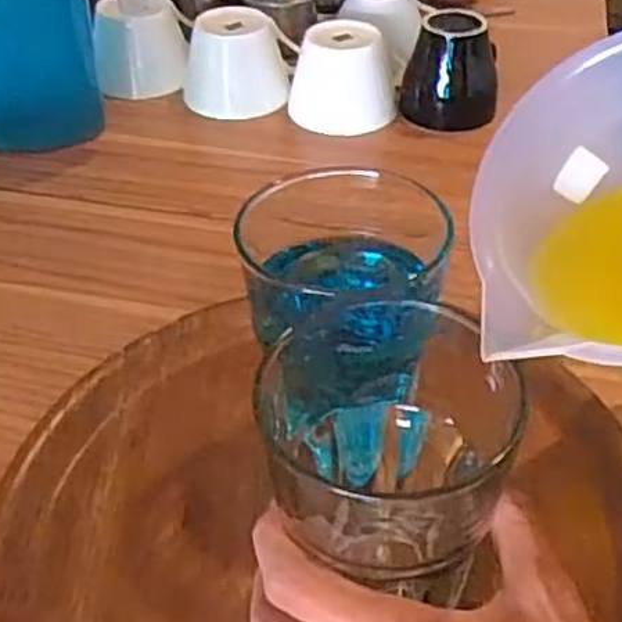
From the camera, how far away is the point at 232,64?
0.656 metres

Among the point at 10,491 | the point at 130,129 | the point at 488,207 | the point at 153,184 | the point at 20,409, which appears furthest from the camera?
the point at 130,129

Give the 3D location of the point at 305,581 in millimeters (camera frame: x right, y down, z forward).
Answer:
(-2, 88, 280)

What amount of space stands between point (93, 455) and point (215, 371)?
7.6cm

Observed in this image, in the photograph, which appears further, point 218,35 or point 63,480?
point 218,35

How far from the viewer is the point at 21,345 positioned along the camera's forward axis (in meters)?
0.484

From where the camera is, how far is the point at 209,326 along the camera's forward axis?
0.469 metres

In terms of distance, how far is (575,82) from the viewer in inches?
11.64

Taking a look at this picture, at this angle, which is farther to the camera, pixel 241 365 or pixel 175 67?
pixel 175 67

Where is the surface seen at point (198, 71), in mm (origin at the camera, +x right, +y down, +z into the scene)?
(-90, -193, 662)

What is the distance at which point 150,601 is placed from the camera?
14.24 inches

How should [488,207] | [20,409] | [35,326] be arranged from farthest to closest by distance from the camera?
[35,326]
[20,409]
[488,207]

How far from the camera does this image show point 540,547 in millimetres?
291

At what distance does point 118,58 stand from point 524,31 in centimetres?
38.3

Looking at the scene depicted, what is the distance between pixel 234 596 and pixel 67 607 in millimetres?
69

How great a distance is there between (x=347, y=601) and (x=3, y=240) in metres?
0.379

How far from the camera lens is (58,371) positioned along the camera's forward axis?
1.537 ft

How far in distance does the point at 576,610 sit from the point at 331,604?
8.1 centimetres

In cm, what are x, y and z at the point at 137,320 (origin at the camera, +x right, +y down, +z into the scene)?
(-10.1, 0.5, 49.4)

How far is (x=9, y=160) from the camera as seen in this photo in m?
0.632

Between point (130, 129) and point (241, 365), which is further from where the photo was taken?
point (130, 129)

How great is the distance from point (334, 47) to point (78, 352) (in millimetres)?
315

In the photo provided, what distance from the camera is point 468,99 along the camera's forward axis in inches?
25.99
